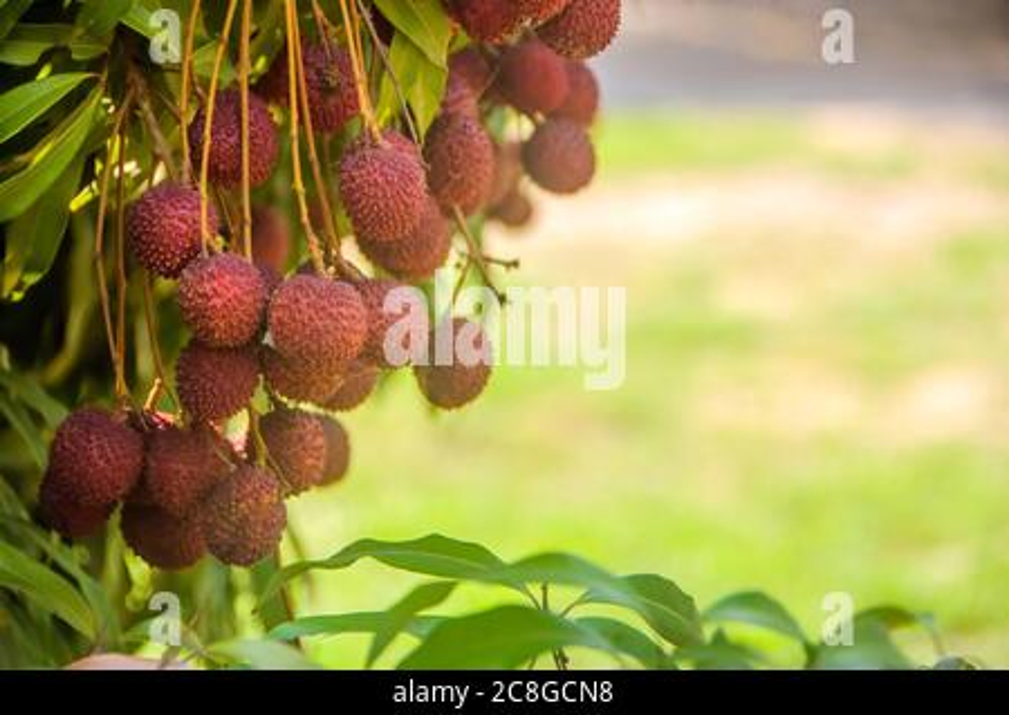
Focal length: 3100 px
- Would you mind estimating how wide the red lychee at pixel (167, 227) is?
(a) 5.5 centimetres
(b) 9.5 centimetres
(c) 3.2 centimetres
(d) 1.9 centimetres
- c
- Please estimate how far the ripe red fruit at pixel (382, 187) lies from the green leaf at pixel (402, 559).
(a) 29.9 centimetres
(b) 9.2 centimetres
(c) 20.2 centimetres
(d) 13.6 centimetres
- d
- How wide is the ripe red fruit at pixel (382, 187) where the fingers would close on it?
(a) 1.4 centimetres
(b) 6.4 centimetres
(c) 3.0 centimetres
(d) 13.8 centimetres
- c
